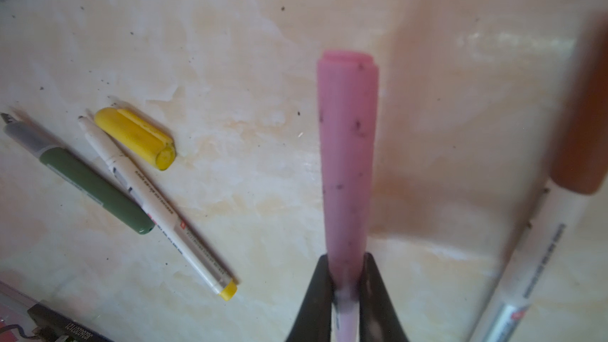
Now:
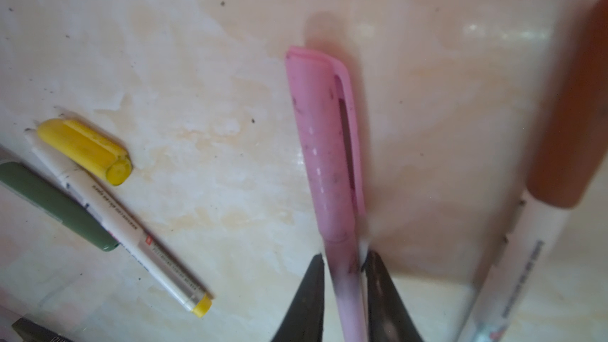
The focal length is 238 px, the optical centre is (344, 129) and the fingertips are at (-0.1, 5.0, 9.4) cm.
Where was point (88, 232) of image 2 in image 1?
[126, 215]
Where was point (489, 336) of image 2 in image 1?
[510, 317]
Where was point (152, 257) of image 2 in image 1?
[186, 241]
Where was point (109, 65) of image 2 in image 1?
[168, 60]
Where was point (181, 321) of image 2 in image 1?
[202, 307]
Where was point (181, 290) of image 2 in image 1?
[210, 274]
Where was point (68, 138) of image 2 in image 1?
[122, 125]
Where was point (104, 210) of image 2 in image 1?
[144, 195]
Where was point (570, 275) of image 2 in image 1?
[586, 261]
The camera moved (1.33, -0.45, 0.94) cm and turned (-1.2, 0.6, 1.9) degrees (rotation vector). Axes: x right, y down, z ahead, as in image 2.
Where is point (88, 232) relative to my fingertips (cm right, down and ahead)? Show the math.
In image 1: (126, 215)
Lens distortion: small
With the camera's turn undone = (126, 215) rotated by (1.2, -0.6, -1.9) degrees = (126, 217)
Parallax in x = 126 - 88 = 38 px
Pixels from centre = 126 - 344 = -218 px
Depth = (focal length * move right - pixels from centre * move ahead) / parallax = (238 * 1.33 - (-218) * 0.94) / 38 = (316.54 - (-204.92)) / 38 = 521.46 / 38 = 13.7 cm
Right of the camera ~ -14.8 cm
Down from the camera ~ 5.5 cm
Offset = (right, down, depth) - fingertips = (-14.8, 5.5, 13.7) - (-0.1, 5.0, 9.4) = (-14.7, 0.5, 4.3) cm
If I closed now, would that point be between the fingertips? no
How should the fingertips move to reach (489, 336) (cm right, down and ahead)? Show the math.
In image 1: (510, 317)
Lens distortion: small
With the camera's turn undone = (510, 317) rotated by (1.2, -0.6, -1.9) degrees = (510, 302)
Parallax in y = 302 - 336 = -34 px
Pixels from centre = 302 - 129 = 173 px
Depth = (focal length * move down - pixels from centre * move ahead) / parallax = (238 * (-0.45) - 173 * 0.94) / (-34) = (-107.1 - 162.62) / (-34) = -269.72 / (-34) = 7.9 cm
Right of the camera ~ 4.8 cm
Down from the camera ~ 6.5 cm
Offset = (right, down, depth) - fingertips = (4.8, 6.5, 7.9) - (-0.1, 5.0, 9.4) = (4.9, 1.5, -1.5) cm
If I closed now, would that point be between the fingertips? maybe
